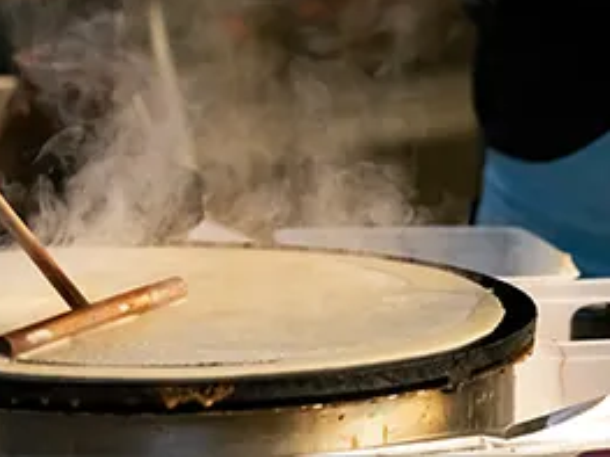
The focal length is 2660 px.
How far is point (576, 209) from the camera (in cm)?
187.9
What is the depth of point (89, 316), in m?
1.330
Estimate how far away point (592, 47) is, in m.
1.908
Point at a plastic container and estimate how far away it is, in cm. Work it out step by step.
Location: (448, 247)
Endpoints: (279, 230), (574, 263)
Apparent span = sqrt((574 - 279)**2 + (263 - 230)**2) = 297 px
Actual span ~ 18.8 cm
Distance = focal length * actual span / apparent span = 2660 * 18.8 / 297 = 168.4 cm
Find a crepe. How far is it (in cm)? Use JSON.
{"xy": [193, 328], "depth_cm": 134.1}
